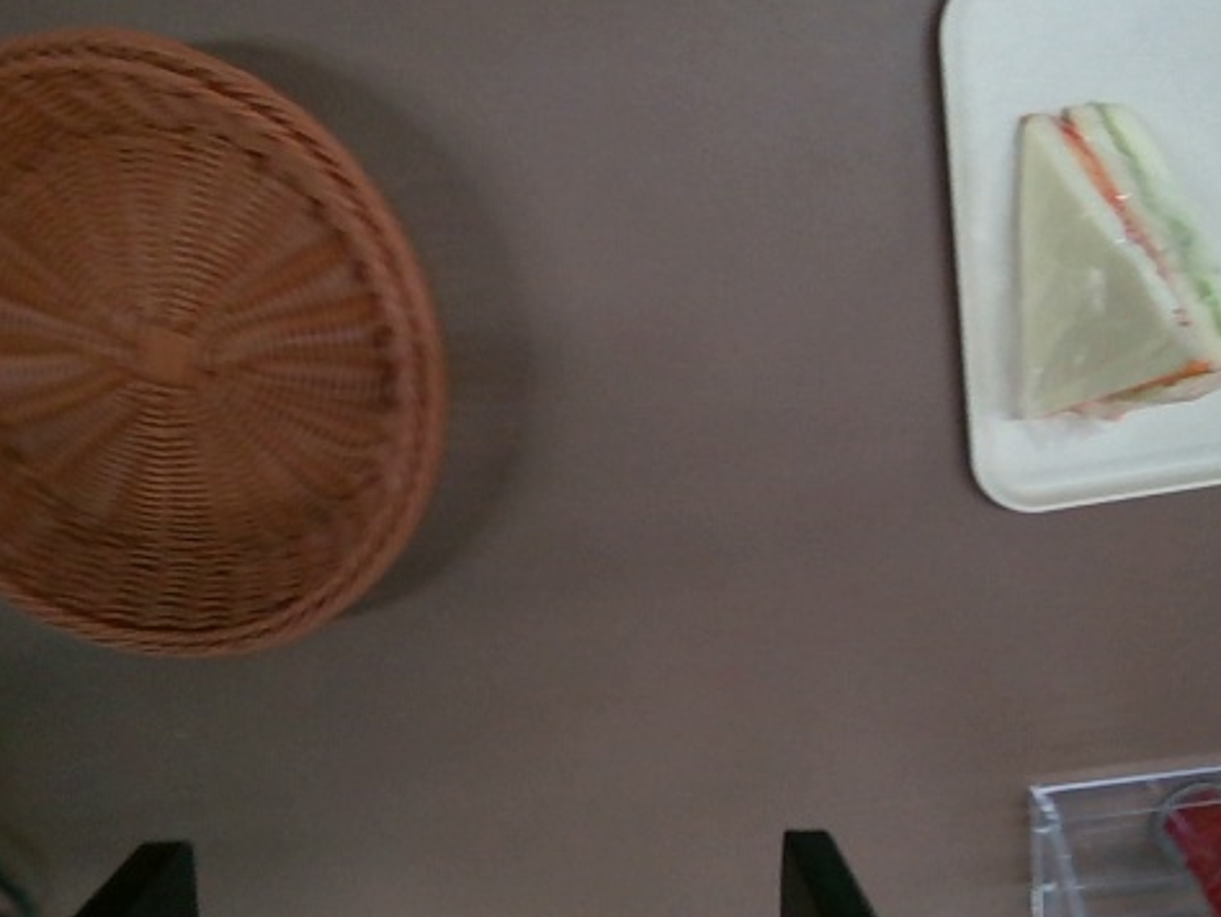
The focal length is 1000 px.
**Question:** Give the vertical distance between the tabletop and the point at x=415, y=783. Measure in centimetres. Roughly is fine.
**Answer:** About 0 centimeters.

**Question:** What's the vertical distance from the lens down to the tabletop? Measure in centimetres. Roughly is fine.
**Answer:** About 50 centimeters.

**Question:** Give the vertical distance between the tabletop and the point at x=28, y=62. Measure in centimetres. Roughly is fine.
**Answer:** About 6 centimeters.

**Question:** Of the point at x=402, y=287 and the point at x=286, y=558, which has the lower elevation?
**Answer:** The point at x=286, y=558.

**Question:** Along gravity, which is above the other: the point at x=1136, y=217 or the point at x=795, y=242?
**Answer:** The point at x=1136, y=217.

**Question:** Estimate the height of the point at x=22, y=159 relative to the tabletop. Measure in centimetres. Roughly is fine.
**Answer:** About 2 centimeters.

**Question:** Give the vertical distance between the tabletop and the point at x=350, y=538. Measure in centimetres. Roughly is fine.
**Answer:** About 3 centimeters.

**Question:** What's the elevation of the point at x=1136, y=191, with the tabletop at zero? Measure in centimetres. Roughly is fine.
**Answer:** About 3 centimeters.

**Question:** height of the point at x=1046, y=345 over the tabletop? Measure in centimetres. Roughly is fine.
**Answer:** About 2 centimeters.

